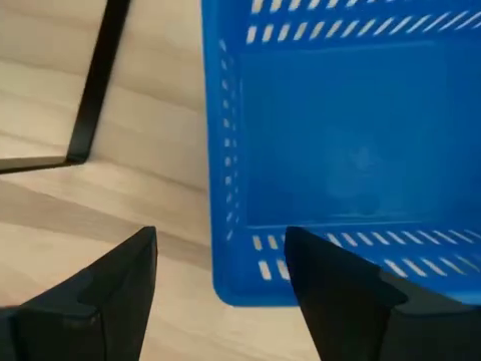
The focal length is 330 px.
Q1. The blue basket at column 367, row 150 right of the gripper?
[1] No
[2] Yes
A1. 2

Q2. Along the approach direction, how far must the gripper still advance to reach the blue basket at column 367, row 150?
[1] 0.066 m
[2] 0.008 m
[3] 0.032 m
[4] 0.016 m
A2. 1

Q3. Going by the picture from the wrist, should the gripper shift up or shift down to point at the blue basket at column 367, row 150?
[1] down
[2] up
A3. 2

